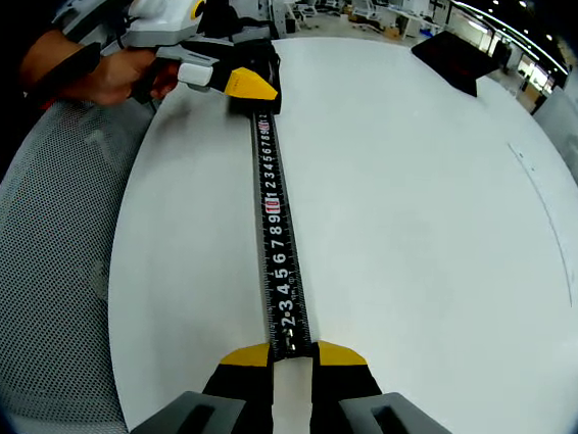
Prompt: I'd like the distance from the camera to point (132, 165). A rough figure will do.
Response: Approx. 23cm

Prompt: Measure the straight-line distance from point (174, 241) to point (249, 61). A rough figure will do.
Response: Approx. 18cm

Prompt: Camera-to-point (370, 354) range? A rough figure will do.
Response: Approx. 11cm

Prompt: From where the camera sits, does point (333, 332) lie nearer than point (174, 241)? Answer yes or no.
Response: Yes

